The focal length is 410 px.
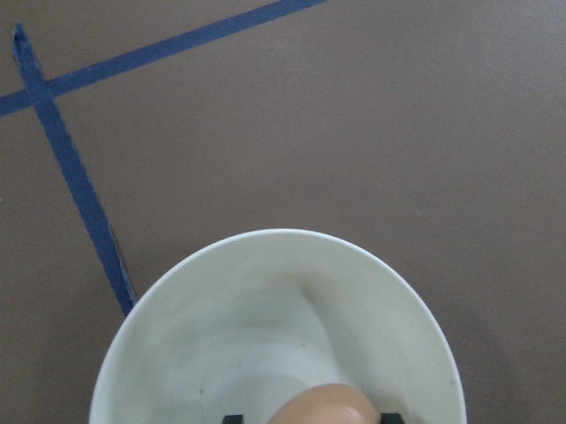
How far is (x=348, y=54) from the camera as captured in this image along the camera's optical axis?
22.6cm

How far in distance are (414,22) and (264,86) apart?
100 mm

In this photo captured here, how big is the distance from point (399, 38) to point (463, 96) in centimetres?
4.9

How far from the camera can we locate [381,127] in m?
0.216

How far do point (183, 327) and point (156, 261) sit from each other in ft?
0.111

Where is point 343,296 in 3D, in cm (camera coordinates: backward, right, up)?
(-17.1, 2.5, -3.4)

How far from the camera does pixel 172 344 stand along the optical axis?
0.164 metres

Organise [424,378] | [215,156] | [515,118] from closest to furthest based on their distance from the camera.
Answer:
1. [424,378]
2. [215,156]
3. [515,118]

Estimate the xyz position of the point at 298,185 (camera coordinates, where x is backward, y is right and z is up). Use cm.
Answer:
(-20.1, 0.7, 1.4)

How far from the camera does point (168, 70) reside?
0.208 meters

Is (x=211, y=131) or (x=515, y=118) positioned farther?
(x=515, y=118)

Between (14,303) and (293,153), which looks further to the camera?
(293,153)

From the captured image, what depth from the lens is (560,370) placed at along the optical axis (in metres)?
0.194

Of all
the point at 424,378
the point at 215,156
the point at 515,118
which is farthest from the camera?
the point at 515,118

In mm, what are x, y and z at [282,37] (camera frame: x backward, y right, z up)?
(-223, 0, 96)

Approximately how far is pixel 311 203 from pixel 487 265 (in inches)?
3.64

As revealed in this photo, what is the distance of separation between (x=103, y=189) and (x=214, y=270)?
0.235 ft

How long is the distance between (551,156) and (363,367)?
0.158 m

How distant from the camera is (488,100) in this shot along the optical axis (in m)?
0.231

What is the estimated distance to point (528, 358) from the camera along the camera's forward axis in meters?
0.193

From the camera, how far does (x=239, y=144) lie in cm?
20.2

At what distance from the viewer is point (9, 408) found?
0.158m

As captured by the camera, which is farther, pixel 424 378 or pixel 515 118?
pixel 515 118
